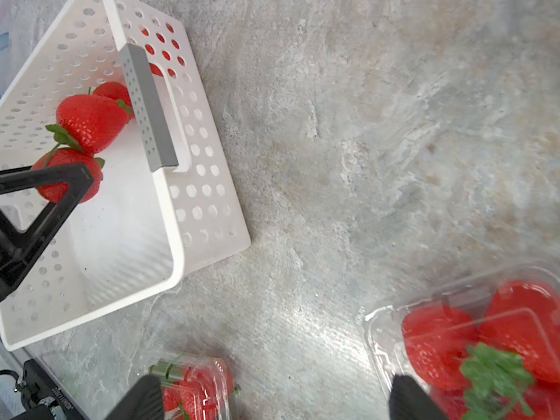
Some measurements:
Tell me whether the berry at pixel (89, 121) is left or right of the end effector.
Left.

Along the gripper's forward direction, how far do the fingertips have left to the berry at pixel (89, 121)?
0.179 m.

